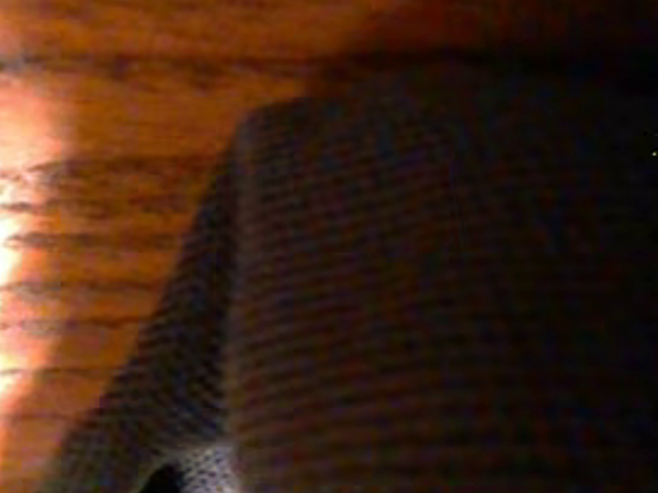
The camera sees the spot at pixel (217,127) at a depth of 5.7 cm.
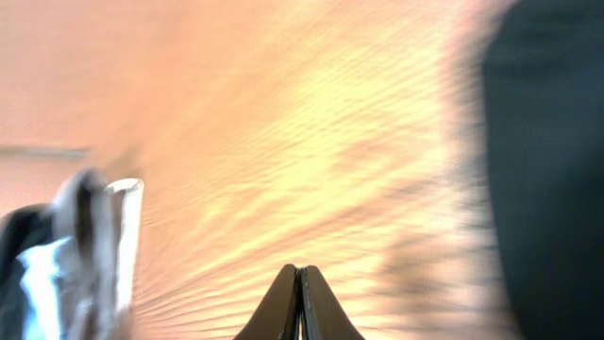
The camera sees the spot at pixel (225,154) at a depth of 21.7 cm.
